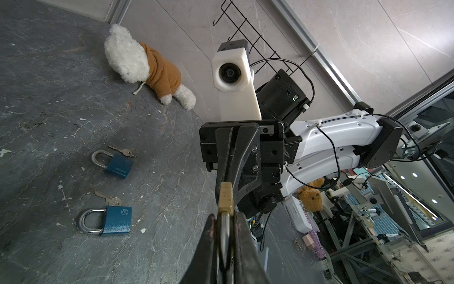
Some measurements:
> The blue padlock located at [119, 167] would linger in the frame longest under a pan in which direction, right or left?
left
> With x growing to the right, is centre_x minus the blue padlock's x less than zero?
no
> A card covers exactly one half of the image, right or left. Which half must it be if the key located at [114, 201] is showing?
right
